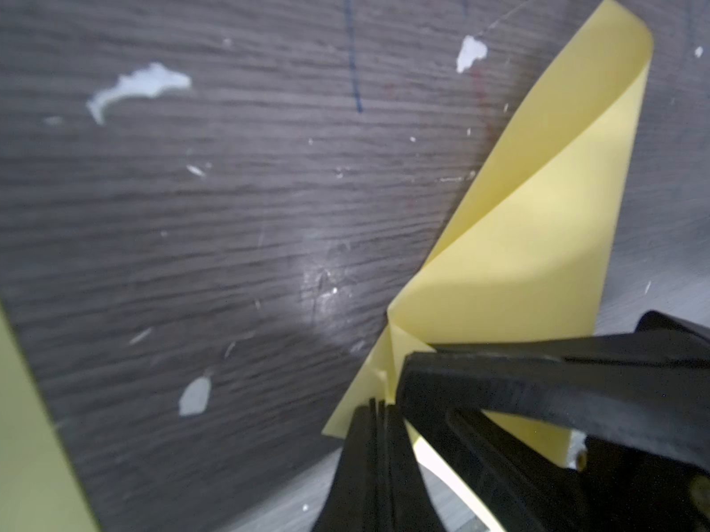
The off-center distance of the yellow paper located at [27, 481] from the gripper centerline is 7 cm left.
